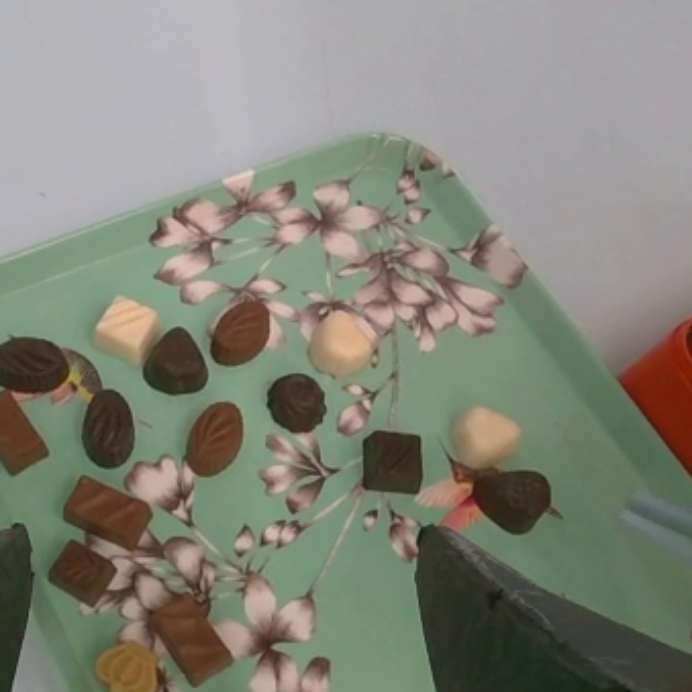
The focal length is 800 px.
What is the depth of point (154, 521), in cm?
35.9
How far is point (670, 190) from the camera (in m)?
0.490
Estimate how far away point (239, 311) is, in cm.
39.7
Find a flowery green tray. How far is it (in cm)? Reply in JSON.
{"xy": [362, 225], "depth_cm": 44.3}
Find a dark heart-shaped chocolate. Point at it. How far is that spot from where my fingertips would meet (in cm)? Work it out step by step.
Where the fingertips would meet: pixel (221, 546), depth ~ 14.9 cm
Dark heart-shaped chocolate: pixel (176, 368), depth ~ 37.7 cm
Ahead = object depth - fingertip depth = 37.7 - 14.9 = 22.8 cm
Right of the fingertips ~ -2.4 cm
Down from the fingertips ~ -5.7 cm
Distance = sqrt(ahead**2 + right**2 + down**2) = sqrt(22.8**2 + (-2.4)**2 + (-5.7)**2) = 23.6 cm
